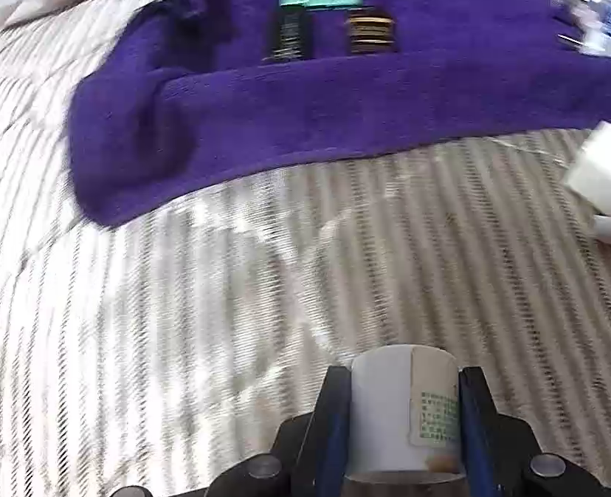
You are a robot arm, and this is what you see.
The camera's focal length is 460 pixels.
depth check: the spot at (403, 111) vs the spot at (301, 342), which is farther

The spot at (403, 111).

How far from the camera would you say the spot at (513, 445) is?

Approximately 7.7 cm.

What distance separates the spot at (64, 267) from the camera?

Approximately 16.1 cm.

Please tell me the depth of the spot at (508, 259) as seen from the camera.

Approximately 14.4 cm.

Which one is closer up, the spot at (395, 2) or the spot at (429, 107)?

The spot at (429, 107).

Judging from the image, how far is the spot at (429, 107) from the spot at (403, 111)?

Approximately 1.1 cm.

